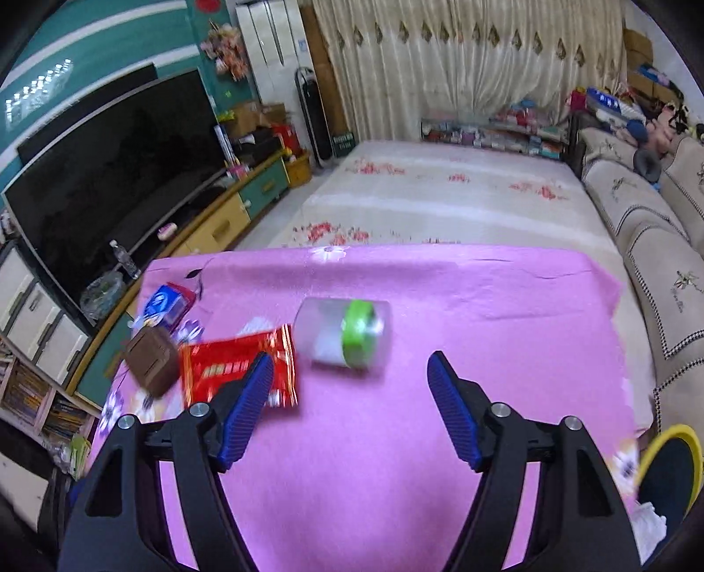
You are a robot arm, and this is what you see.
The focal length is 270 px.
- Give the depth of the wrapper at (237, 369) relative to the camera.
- 202 millimeters
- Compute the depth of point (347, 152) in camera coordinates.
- 2285 millimeters
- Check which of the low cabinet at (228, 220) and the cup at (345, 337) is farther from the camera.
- the low cabinet
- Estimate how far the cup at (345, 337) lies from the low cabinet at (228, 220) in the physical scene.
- 1592 millimeters
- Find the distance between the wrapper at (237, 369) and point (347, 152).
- 2471 millimeters
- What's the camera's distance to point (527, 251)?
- 240 millimeters
